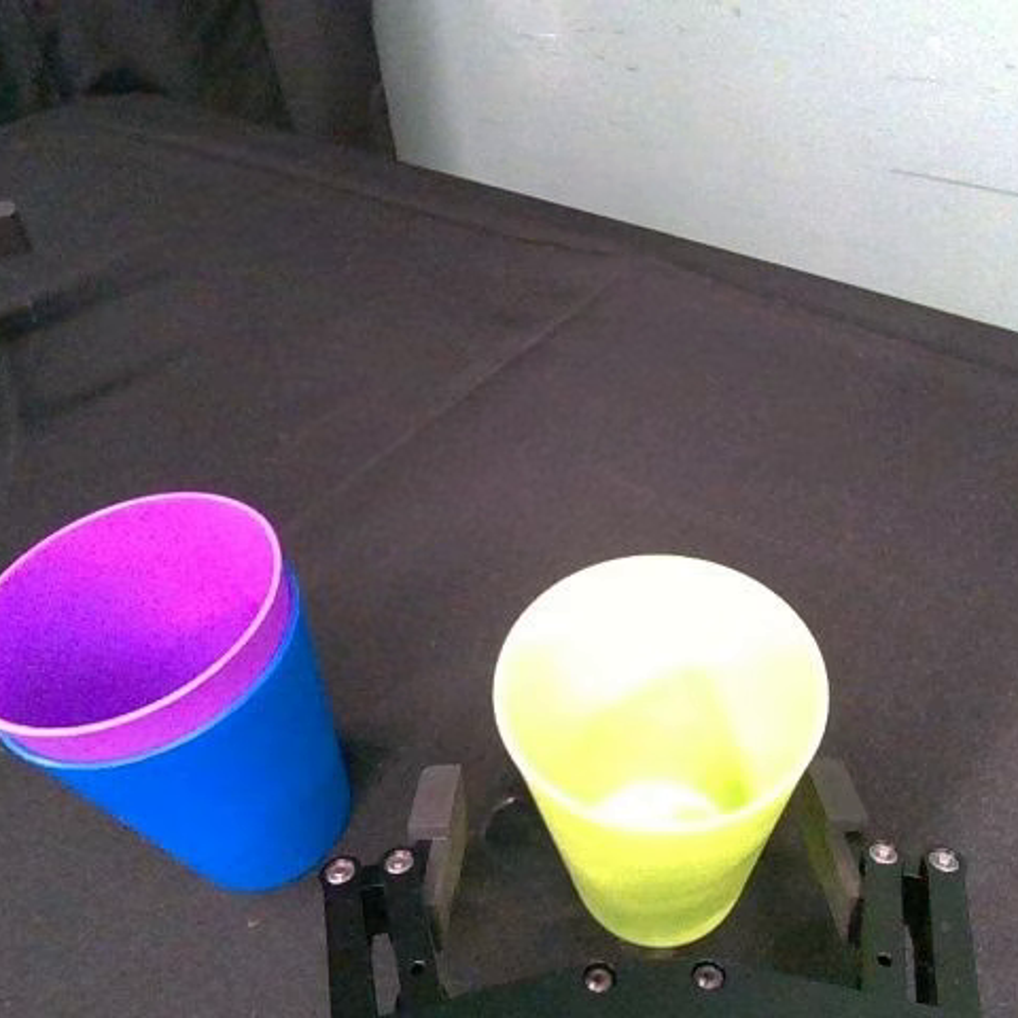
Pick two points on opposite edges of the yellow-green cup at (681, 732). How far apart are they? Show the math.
Actual size ~ 5.9 cm
Endpoints: (539, 804), (822, 662)
Size in pixels = sqrt((822 - 539)**2 + (804 - 662)**2) = 317 px
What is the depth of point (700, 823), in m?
0.14
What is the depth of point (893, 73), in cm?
59.5
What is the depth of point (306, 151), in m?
0.60
